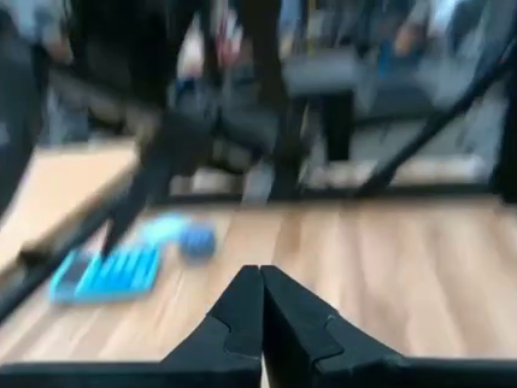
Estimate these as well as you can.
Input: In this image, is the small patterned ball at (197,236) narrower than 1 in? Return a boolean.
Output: False
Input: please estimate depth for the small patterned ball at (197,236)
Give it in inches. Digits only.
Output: 23.7
